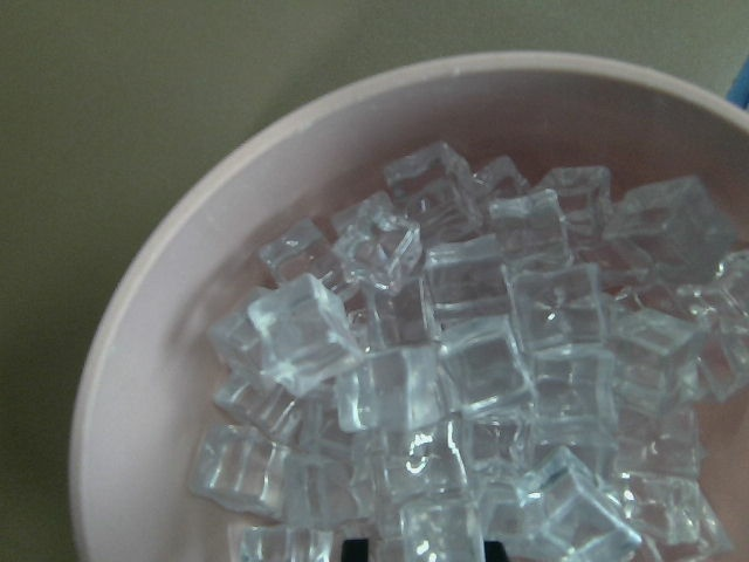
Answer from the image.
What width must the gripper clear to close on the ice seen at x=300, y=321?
2.5 centimeters
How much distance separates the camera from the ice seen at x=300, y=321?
14.4 centimeters
